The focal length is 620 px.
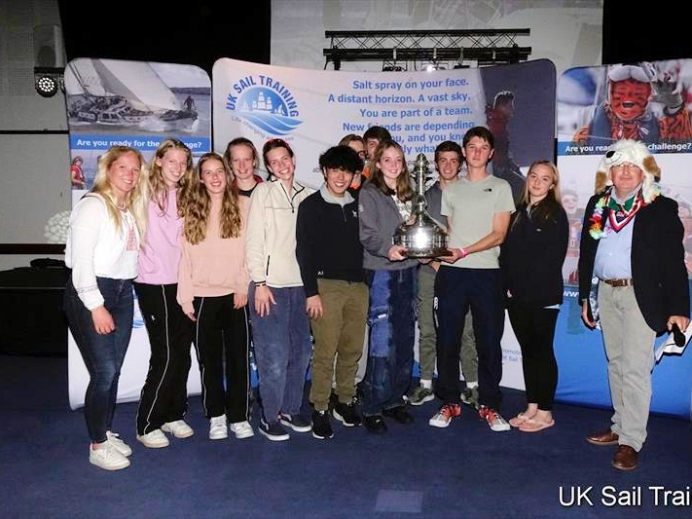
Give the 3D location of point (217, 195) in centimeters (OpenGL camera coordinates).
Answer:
(-67, 34, -327)

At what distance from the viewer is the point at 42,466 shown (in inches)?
122

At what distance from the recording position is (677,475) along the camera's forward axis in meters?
2.88

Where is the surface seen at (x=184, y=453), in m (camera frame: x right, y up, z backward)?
(-0.84, -1.00, -3.24)

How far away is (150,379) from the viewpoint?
10.9 feet

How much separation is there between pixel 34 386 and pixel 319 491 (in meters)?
2.91

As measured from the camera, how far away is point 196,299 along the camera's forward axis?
3238 mm

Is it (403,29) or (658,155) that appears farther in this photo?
(403,29)

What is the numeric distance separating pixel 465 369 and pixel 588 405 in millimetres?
823

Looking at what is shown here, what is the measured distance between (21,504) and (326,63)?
20.6 ft

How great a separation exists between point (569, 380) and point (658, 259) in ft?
4.53

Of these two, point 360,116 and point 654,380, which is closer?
point 654,380

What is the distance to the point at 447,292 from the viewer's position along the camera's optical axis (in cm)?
349

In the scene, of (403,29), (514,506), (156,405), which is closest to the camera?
(514,506)

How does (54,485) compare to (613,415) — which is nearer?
(54,485)

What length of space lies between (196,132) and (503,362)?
2642 millimetres

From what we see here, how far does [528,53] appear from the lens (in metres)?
7.43

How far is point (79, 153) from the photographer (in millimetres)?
3985

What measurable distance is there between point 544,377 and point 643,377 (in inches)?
24.4

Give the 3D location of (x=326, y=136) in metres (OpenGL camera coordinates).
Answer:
(-0.14, 0.89, -4.52)

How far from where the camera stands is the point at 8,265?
28.2 feet

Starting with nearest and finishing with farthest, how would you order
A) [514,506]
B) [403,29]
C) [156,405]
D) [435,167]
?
[514,506], [156,405], [435,167], [403,29]

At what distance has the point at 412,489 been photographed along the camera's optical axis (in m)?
2.76
